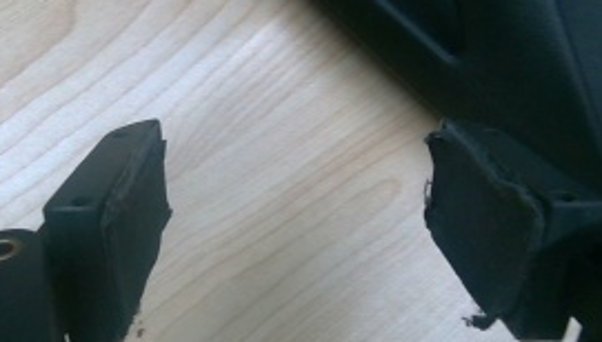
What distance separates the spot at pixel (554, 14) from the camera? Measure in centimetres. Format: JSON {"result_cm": 13.6}
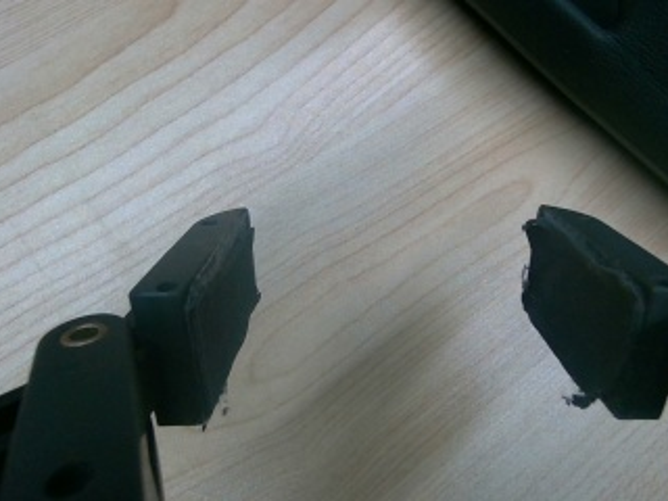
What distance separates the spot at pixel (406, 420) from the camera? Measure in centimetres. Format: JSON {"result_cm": 12.5}
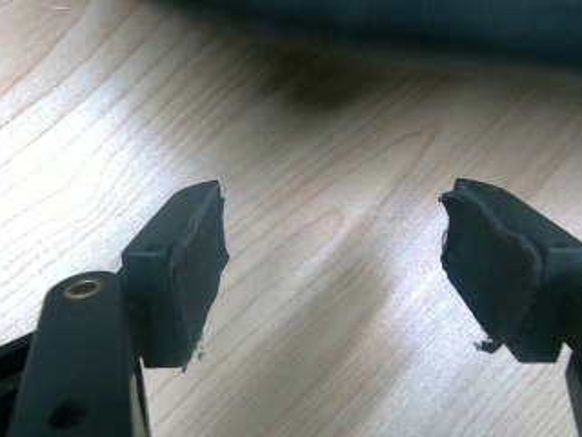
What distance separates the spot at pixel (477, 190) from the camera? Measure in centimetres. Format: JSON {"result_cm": 9.1}
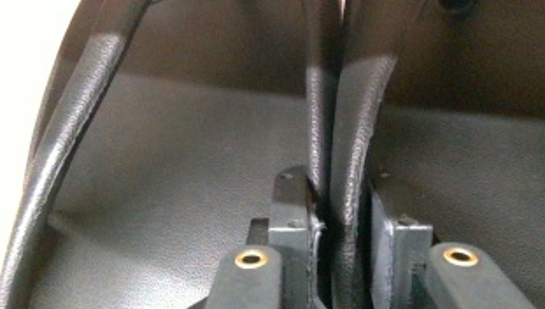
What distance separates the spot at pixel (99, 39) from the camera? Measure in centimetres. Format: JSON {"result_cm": 9.7}
